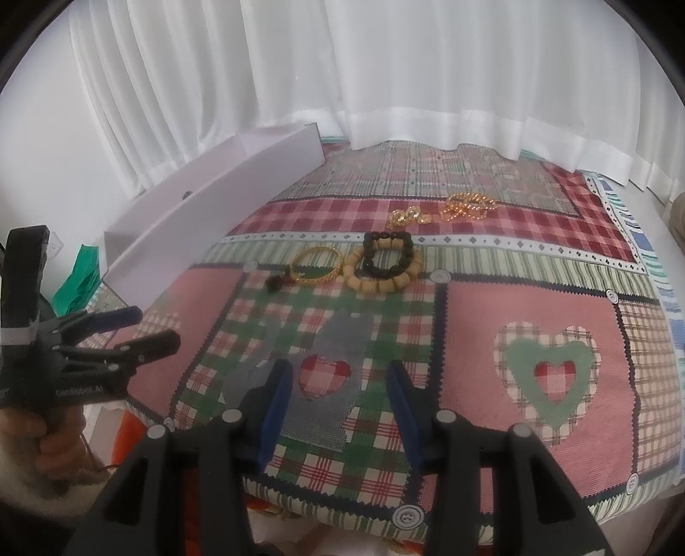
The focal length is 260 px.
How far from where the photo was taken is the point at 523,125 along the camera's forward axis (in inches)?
13.27

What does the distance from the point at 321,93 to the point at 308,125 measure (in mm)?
193

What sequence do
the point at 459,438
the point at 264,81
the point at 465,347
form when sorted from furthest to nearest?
1. the point at 264,81
2. the point at 465,347
3. the point at 459,438

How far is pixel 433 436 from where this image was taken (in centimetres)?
7.1

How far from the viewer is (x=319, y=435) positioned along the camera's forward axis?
0.627ft

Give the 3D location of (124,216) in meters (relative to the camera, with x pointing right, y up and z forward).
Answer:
(-0.510, 0.188, 0.453)

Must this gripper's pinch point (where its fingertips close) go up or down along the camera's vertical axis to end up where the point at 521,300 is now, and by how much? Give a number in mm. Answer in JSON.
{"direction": "up", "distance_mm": 31}

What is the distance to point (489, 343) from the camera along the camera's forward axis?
20.7cm

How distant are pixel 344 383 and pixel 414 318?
0.293 ft

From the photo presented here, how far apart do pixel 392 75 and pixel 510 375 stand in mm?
582

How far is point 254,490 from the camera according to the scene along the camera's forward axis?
167 millimetres

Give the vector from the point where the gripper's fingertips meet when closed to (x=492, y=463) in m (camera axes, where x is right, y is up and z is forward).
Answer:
(0.049, -0.018, -0.068)

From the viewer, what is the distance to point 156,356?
14.0cm

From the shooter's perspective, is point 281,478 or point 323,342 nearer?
point 281,478

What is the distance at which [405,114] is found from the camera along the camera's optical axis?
1.545ft

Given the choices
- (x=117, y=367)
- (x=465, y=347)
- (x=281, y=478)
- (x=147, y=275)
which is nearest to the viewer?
(x=117, y=367)

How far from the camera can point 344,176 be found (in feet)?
1.50

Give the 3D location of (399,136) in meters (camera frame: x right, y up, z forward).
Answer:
(0.144, 0.371, 0.522)

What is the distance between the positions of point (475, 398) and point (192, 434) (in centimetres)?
20.0

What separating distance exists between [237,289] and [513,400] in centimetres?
32.8

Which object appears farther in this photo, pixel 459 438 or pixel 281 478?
pixel 281 478

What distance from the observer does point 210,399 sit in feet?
0.73

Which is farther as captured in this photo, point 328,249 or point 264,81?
point 264,81

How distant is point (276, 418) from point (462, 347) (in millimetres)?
183

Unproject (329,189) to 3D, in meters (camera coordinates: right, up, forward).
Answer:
(-0.015, 0.185, 0.434)

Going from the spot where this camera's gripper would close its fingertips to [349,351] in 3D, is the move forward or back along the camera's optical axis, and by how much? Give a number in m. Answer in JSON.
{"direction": "forward", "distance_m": 0.108}

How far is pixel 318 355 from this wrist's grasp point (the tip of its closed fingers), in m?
0.12
